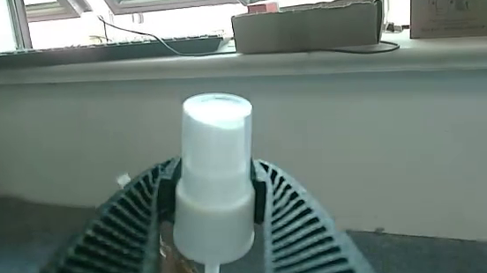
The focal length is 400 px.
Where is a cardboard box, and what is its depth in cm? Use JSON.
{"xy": [348, 22], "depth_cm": 45.0}
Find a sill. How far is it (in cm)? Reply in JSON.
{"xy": [478, 53], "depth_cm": 42.3}
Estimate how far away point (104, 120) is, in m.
0.655
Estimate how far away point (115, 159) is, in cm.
67.0
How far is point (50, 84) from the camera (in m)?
0.672
